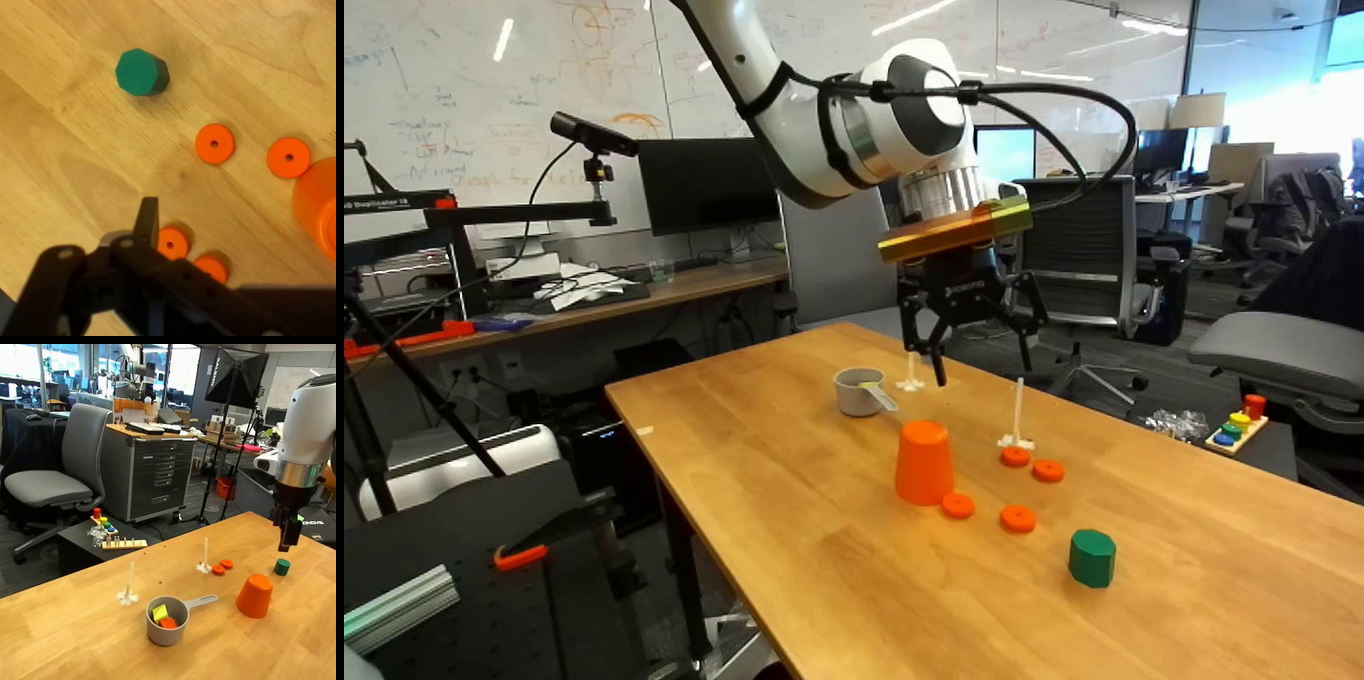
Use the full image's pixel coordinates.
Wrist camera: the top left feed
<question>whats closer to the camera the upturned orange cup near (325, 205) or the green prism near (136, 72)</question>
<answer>upturned orange cup</answer>
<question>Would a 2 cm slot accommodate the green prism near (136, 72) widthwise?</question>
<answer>no</answer>
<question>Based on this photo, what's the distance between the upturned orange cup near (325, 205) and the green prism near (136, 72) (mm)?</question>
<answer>184</answer>
